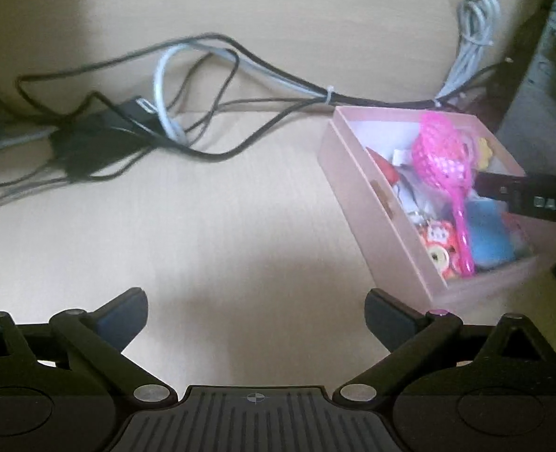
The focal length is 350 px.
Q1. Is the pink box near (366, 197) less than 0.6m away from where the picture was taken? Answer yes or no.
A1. Yes.

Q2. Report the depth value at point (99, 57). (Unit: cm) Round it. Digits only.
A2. 29

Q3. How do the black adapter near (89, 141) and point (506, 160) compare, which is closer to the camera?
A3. black adapter near (89, 141)

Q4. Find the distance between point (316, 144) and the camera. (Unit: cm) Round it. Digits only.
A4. 37

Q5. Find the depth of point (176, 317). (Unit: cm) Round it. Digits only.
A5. 22

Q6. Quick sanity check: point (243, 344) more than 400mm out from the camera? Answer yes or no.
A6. No.

